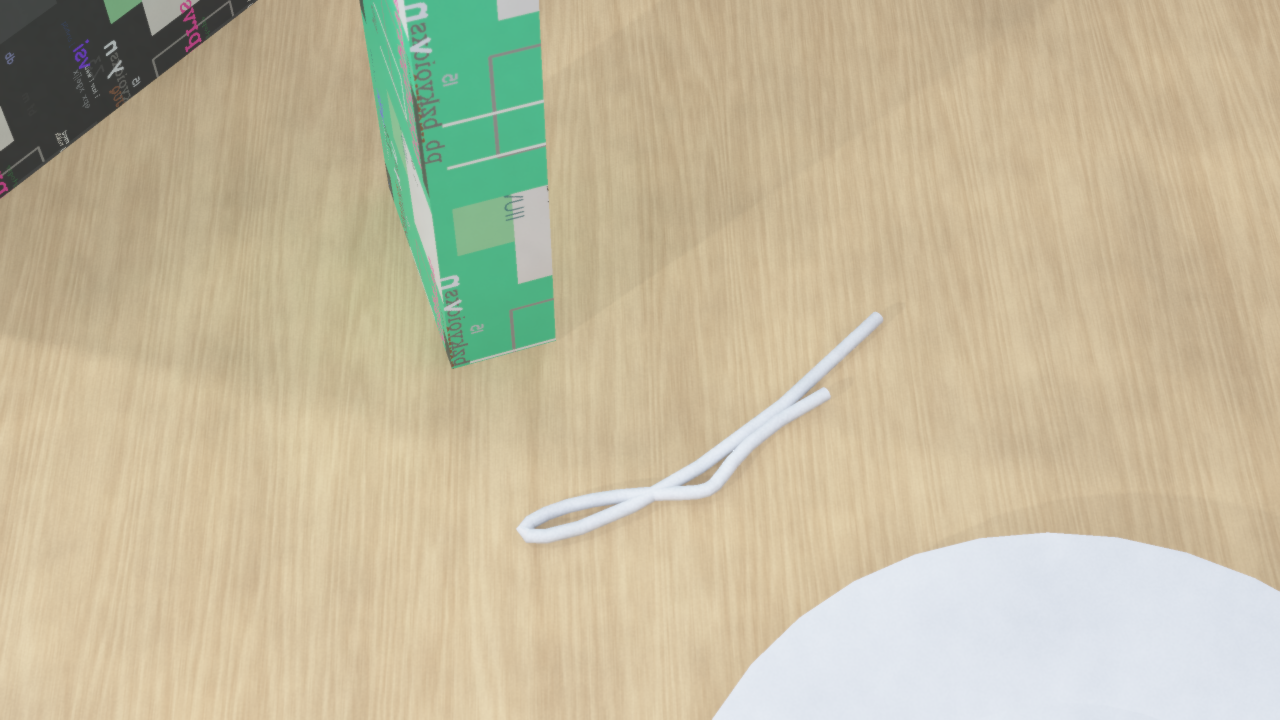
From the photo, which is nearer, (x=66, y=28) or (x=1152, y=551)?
(x=1152, y=551)

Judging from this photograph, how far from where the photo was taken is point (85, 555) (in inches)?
23.60

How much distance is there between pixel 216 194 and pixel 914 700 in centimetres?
30.7

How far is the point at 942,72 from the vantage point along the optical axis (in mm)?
719

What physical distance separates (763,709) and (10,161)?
33.3 centimetres

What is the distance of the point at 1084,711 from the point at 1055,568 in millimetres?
44

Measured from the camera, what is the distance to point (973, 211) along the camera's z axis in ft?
2.23

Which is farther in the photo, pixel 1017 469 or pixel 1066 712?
pixel 1017 469

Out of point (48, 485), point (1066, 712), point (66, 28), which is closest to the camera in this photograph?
point (1066, 712)

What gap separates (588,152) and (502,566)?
0.17 m

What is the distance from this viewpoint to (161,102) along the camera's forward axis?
708 millimetres

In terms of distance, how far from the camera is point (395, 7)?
520 millimetres

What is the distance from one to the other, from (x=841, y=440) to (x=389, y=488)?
5.85 inches

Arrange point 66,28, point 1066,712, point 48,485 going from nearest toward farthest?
1. point 1066,712
2. point 48,485
3. point 66,28

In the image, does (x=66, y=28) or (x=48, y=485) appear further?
(x=66, y=28)

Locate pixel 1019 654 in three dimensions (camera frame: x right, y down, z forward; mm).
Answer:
(114, 89, 573)

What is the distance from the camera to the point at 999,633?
57.5 cm

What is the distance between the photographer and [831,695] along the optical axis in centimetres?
56.2

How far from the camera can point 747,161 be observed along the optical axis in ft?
2.28

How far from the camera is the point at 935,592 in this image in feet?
1.90

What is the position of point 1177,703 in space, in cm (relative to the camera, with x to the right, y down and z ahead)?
(16.0, 10.2, 56.7)

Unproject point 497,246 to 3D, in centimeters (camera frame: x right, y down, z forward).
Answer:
(-4.5, -3.6, 59.5)

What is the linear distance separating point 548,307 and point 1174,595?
21.9cm
